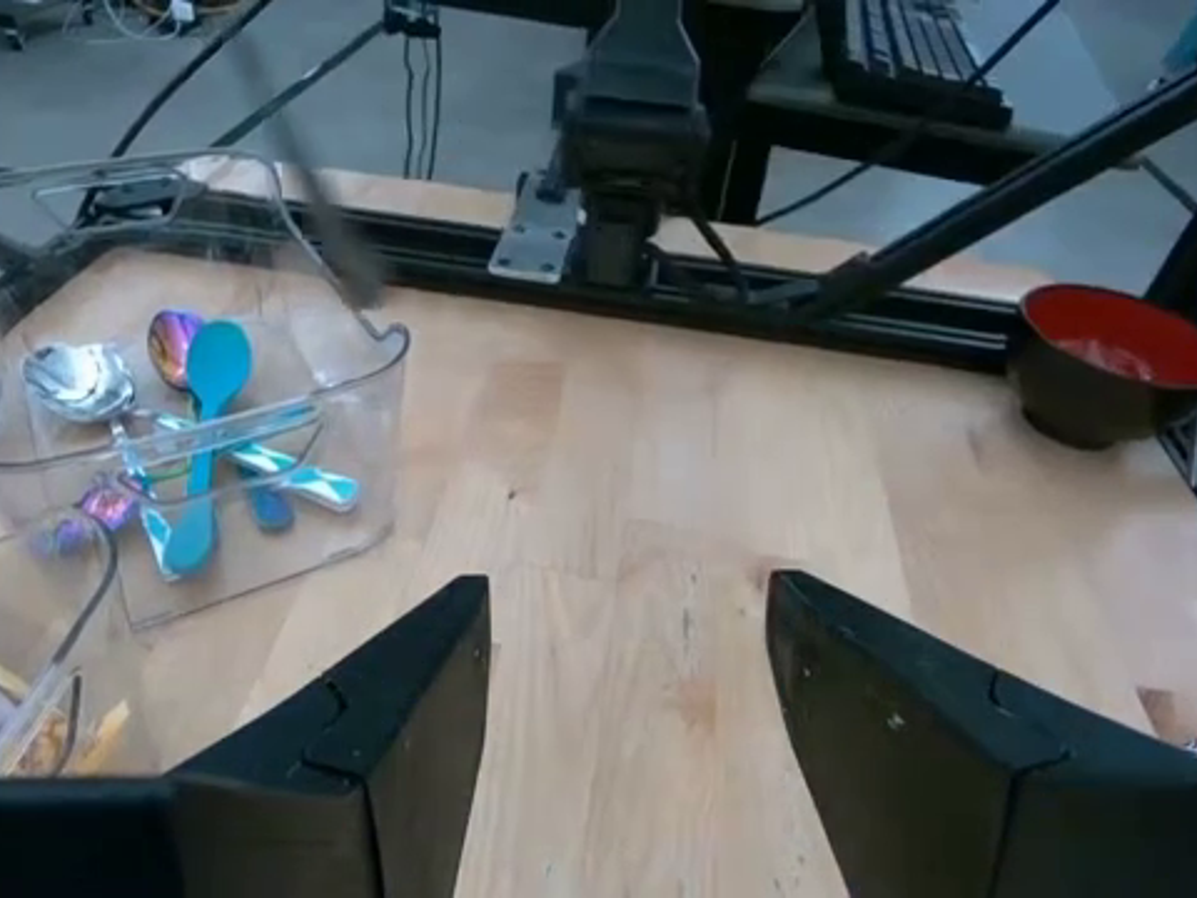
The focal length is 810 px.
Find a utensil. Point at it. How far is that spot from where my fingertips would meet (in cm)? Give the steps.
Where the fingertips would meet: pixel (622, 598), depth ≈ 11.0 cm
Utensil: pixel (78, 377), depth ≈ 42.5 cm
Ahead = object depth − fingertip depth = 42.5 − 11.0 = 31.5 cm
Right of the fingertips ≈ -25.9 cm
Down from the fingertips ≈ -6.1 cm
Total distance = √(ahead² + right² + down²) = √(31.5² + (-25.9)² + (-6.1)²) = 41.2 cm
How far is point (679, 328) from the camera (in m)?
0.549
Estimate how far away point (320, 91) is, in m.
3.290
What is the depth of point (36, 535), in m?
0.278
